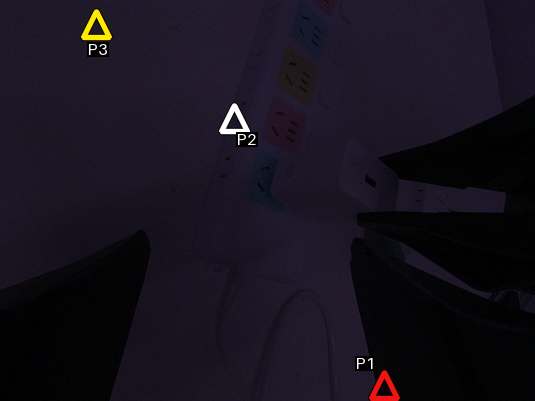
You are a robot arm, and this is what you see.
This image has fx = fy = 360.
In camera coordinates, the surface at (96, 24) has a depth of 203 mm.
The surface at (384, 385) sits 108 mm from the camera.
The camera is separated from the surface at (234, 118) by 248 mm.
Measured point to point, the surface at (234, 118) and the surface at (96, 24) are 100 mm apart.
